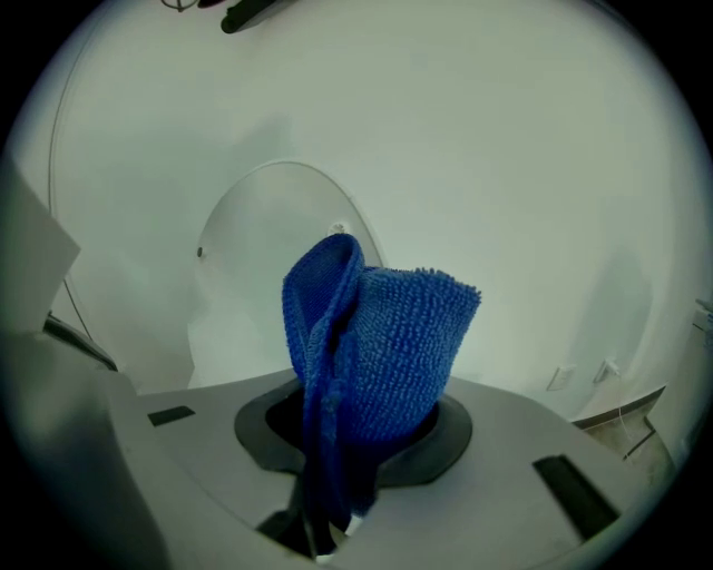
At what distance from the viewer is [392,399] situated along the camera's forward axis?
0.04 metres

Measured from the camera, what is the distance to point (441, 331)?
47 mm

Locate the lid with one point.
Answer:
(263, 238)

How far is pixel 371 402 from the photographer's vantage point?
1.78 inches

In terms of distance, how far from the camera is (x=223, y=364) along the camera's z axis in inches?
9.41

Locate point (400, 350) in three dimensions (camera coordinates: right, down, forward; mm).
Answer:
(13, 20, 46)

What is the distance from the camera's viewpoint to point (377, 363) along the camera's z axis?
47 millimetres

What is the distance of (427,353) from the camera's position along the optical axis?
0.148ft

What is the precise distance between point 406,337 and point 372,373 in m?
0.01

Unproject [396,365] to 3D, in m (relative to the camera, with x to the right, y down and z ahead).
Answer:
(0.011, 0.024, 0.046)

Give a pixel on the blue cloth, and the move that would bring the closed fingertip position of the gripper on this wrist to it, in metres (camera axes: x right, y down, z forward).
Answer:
(379, 345), offset (0.014, -0.034, -0.058)

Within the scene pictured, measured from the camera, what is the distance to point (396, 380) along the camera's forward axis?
0.147ft

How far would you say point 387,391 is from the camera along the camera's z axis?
4.5 centimetres
